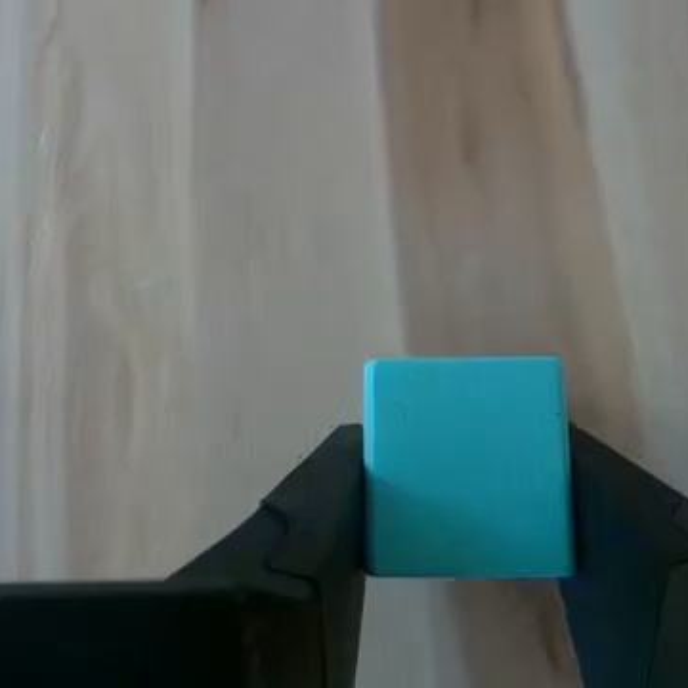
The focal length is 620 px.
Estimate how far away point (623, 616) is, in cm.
7.2
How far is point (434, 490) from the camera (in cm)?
8.7
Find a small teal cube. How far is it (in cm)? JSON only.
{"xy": [467, 461], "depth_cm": 8.7}
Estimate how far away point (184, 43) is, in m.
0.15
